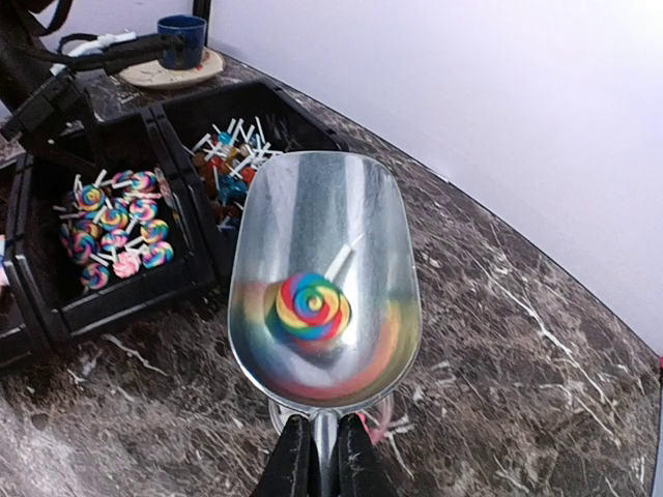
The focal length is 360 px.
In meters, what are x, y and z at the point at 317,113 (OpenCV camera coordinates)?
(-0.007, -0.228, 0.567)

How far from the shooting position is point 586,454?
277 mm

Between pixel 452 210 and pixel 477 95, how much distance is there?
174mm

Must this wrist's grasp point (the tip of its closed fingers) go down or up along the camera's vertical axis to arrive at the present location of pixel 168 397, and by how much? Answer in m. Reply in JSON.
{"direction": "down", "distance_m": 0.065}

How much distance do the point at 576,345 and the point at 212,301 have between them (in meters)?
0.448

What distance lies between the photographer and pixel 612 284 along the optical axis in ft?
1.443

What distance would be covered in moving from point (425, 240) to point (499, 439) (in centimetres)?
24.7

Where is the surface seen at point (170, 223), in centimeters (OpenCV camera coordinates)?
(-13.0, -2.2, 28.6)

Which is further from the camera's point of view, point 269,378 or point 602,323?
point 602,323

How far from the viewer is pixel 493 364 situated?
0.333 metres

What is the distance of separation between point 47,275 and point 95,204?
103 mm

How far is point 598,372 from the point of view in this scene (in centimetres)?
35.4

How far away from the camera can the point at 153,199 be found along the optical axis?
29.1 centimetres

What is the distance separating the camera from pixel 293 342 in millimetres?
105

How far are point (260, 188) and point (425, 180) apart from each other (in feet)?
1.402

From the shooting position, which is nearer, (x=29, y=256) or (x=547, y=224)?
(x=29, y=256)

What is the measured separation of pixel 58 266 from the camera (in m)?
0.219

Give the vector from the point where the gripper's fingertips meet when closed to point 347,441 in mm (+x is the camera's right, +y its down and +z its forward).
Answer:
(6, -6, -17)

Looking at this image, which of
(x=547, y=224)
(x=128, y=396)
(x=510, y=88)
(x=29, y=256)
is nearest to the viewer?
(x=29, y=256)

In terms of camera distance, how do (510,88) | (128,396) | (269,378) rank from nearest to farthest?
(269,378) < (128,396) < (510,88)

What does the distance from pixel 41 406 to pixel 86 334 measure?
10.7 cm

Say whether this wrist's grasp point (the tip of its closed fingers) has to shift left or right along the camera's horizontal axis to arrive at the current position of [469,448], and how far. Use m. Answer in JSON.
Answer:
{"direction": "right", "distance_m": 0.135}

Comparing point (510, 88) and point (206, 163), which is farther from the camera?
point (510, 88)

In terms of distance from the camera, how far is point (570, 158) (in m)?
0.405

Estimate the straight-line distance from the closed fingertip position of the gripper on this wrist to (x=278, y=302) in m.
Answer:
0.042

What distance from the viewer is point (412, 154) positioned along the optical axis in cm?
57.0

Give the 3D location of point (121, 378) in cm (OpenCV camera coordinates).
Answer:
(-16.2, 10.5, 24.4)
